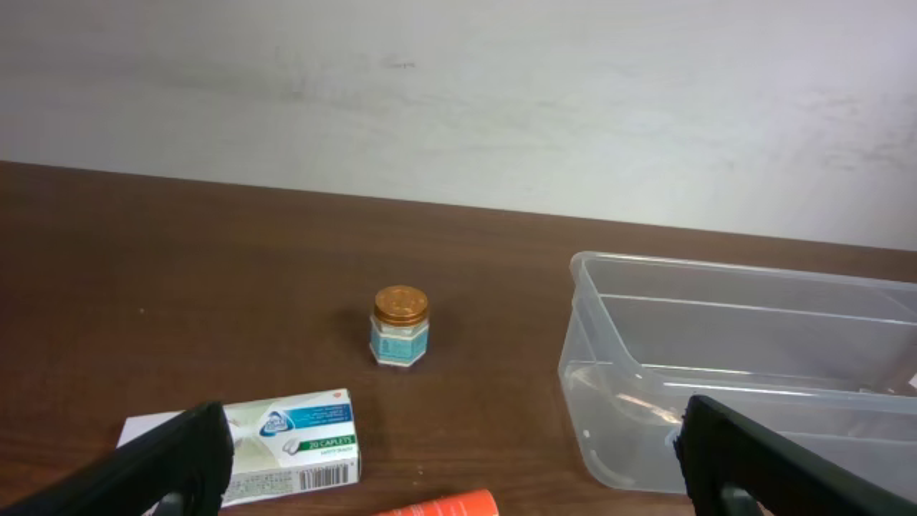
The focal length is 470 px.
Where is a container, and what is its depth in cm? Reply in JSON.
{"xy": [788, 343], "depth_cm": 37.3}
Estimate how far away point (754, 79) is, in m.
0.575
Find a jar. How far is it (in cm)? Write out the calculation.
Position in the image: (399, 321)
Edge pixels: (397, 366), (401, 286)
Size in pixels = sqrt((401 - 397)^2 + (366 - 286)^2) = 80 px
Actual size: about 6.1 cm
Depth = focal length * actual size / size in pixels = 470 * 6.1 / 80 = 35.8 cm
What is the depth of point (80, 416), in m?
0.284
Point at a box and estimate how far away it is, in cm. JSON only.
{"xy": [294, 430], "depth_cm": 26.1}
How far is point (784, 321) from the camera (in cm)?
36.1
